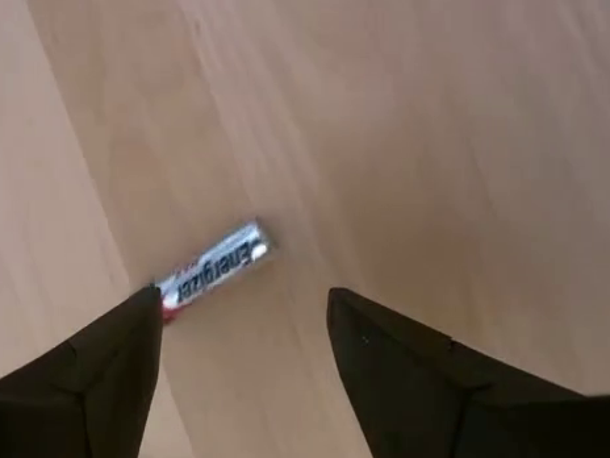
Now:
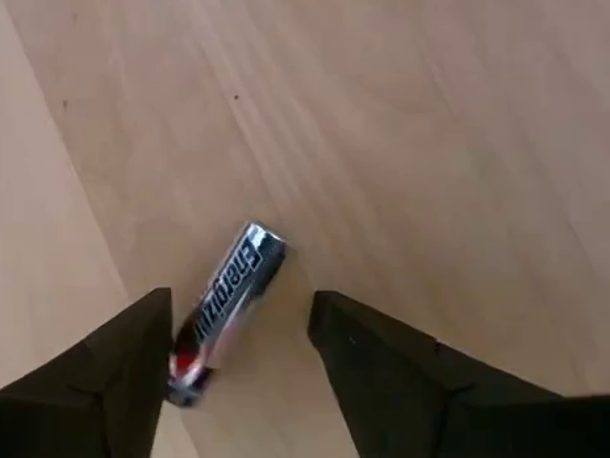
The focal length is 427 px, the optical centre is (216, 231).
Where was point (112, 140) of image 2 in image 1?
[103, 86]
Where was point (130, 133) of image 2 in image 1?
[118, 81]
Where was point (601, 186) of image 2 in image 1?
[495, 142]
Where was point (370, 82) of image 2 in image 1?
[313, 43]
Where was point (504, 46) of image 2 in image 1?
[428, 15]
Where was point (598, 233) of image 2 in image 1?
[489, 182]
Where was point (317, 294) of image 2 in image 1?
on the gripper
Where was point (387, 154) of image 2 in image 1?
[323, 107]
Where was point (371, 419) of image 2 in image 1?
on the gripper
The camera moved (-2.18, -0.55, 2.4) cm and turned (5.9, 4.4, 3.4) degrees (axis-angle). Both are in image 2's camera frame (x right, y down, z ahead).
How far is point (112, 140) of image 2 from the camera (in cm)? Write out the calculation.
In image 1: (103, 86)
Lens distortion: small
Corrected for the turn = (103, 86) rotated by (-5.9, -4.4, -3.4) degrees = (64, 138)
Disparity in x = 64 - 112 = -48 px
Pixels from centre = 64 - 216 = -152 px
Depth = (focal length * move right - pixels from centre * move ahead) / disparity = (427 * (-2.18) - (-152) * 2.4) / (-48) = (-930.86 - (-364.8)) / (-48) = -566.06 / (-48) = 11.8 cm
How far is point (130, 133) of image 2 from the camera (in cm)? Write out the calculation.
In image 1: (118, 81)
Lens distortion: small
Corrected for the turn = (118, 81) rotated by (-5.9, -4.4, -3.4) degrees = (79, 133)
Disparity in x = 79 - 130 = -51 px
Pixels from centre = 79 - 216 = -137 px
Depth = (focal length * move right - pixels from centre * move ahead) / disparity = (427 * (-2.18) - (-137) * 2.4) / (-51) = (-930.86 - (-328.8)) / (-51) = -602.06 / (-51) = 11.8 cm
